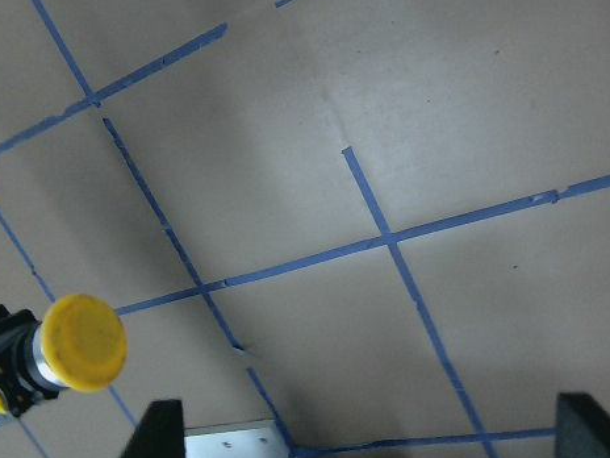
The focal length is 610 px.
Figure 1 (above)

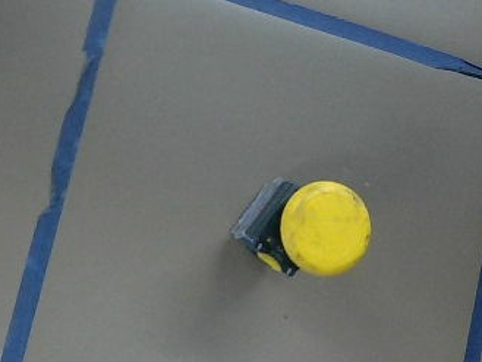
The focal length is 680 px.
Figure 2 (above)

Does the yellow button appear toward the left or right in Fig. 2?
Right
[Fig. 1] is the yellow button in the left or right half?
Left
